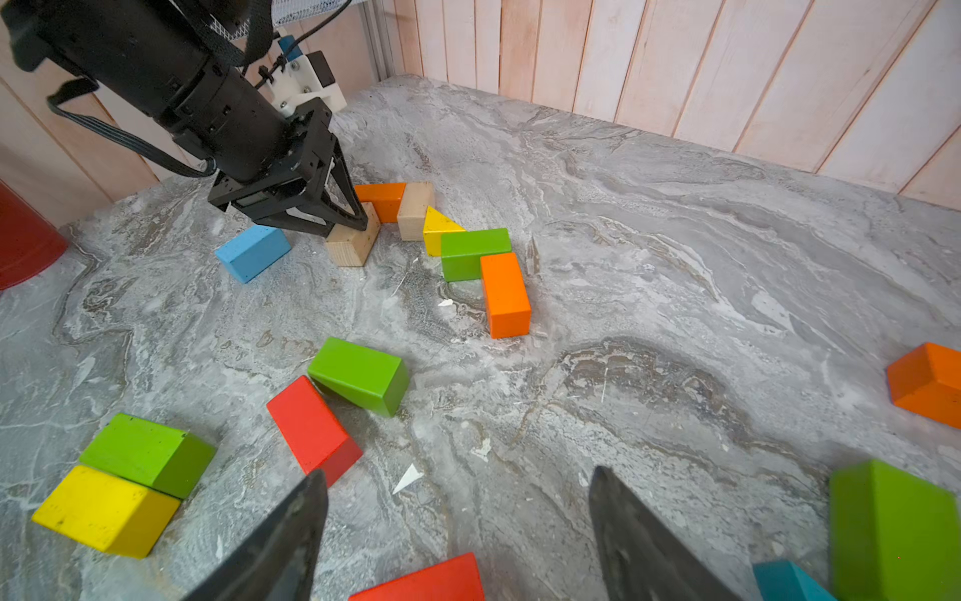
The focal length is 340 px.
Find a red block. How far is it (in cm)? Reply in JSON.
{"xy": [318, 439], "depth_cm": 19.8}
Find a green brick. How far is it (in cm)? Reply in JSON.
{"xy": [158, 456], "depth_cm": 20.0}
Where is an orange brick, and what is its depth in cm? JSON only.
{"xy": [505, 293], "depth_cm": 25.4}
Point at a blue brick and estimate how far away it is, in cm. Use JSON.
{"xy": [262, 245], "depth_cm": 32.9}
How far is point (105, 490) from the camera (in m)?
0.190
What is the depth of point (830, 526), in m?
0.173
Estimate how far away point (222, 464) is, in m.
0.222
